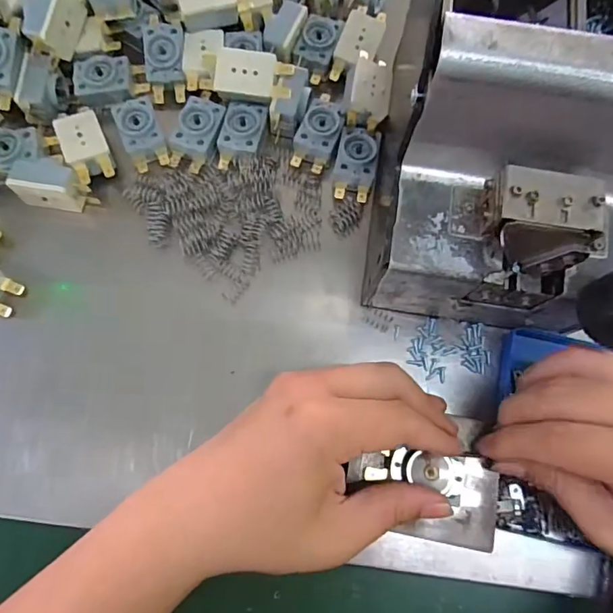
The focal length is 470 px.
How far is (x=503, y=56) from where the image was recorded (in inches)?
6.79

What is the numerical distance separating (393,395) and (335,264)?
10.9 centimetres

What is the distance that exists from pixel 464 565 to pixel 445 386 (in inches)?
3.80

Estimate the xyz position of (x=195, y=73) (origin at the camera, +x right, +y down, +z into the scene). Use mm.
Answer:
(-74, -154, 314)

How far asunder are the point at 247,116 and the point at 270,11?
0.279ft

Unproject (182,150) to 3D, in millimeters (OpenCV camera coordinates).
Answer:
(-81, -102, 310)

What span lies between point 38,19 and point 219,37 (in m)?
0.112

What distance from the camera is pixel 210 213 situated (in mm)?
302

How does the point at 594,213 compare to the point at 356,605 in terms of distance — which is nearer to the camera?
the point at 594,213

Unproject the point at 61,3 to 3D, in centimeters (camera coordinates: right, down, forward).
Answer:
(-15.3, -19.0, 29.6)

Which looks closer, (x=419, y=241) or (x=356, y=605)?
(x=419, y=241)

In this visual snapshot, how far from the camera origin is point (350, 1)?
13.06 inches

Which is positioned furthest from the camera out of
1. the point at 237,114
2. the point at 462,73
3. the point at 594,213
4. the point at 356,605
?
the point at 237,114

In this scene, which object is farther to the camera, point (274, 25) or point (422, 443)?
point (274, 25)

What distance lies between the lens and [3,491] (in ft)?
0.868

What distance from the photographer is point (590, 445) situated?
19.8 cm

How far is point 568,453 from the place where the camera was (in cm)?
20.3

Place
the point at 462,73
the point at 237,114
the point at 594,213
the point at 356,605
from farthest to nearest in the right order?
1. the point at 237,114
2. the point at 356,605
3. the point at 594,213
4. the point at 462,73

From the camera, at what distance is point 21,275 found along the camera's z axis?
0.971 ft

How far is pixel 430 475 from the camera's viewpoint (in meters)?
0.229

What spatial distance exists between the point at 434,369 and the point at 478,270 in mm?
87

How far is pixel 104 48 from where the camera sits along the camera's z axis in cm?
32.2

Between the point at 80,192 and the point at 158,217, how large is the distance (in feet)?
0.177
